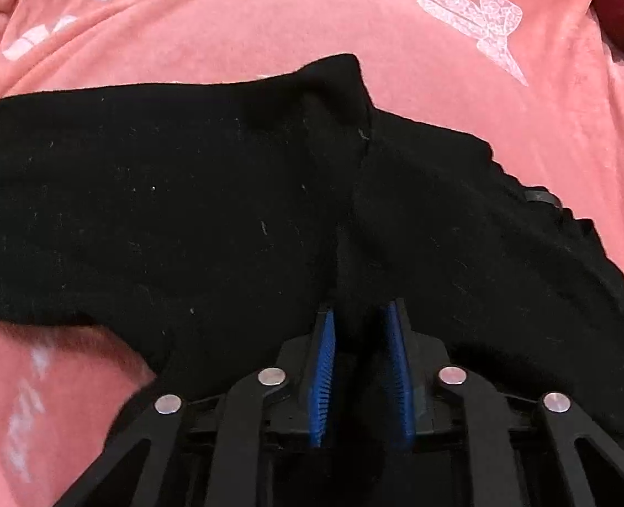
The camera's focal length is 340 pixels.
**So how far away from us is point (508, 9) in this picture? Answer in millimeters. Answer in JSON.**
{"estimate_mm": 459}

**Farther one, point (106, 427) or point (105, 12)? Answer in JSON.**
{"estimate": "point (105, 12)"}

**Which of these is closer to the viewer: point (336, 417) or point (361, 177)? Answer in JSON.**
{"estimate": "point (336, 417)"}

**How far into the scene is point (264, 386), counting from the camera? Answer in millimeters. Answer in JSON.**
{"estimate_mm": 77}

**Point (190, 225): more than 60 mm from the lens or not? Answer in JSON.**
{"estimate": true}

